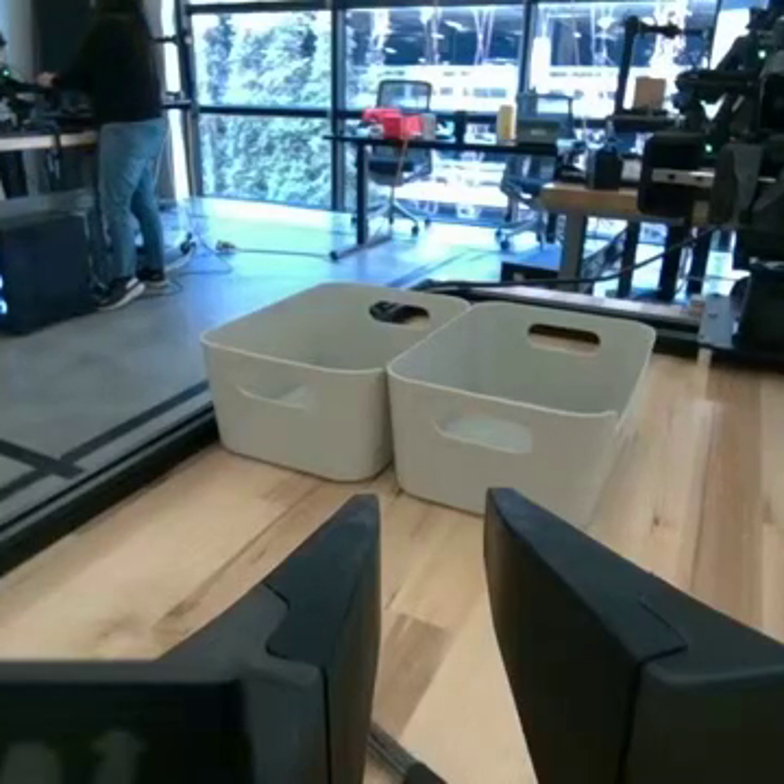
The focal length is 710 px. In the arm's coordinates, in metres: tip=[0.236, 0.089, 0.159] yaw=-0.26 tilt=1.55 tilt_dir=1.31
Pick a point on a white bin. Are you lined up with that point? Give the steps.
White bin: at (282, 410)
Going straight down, the gripper lands: below the picture
Gap right in the picture ≈ -0.061 m
Gap up in the picture ≈ 0.326 m
Picture right, in the arm's axes = (cos(yaw), sin(yaw)) = (cos(-0.26), sin(-0.26)) = (0.966, -0.257)
Picture up, in the arm's axes = (-sin(yaw), cos(yaw)) = (0.257, 0.966)
Move = gap right × picture right + gap up × picture up = -0.061 × (0.966, -0.257) + 0.326 × (0.257, 0.966) = (0.025, 0.331) m
Goal = tip + move = (0.236, 0.089) + (0.025, 0.331) = (0.261, 0.420) m
Length of the move = √(0.025² + 0.331²) = 0.332 m
Lined up (within 0.02 m)? 0.332 ≥ 0.02, so no
